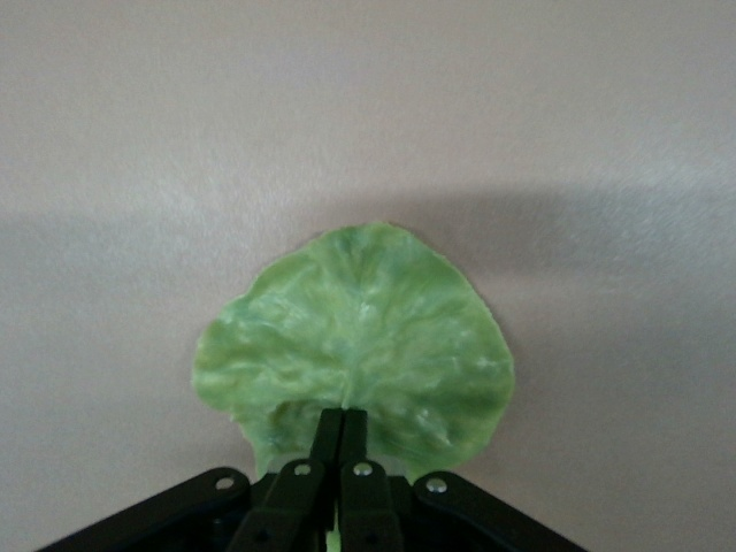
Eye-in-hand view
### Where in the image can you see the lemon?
There isn't a lemon in this view.

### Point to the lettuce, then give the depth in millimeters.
x=355, y=335, 156 millimetres

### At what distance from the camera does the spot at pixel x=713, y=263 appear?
About 160 millimetres.

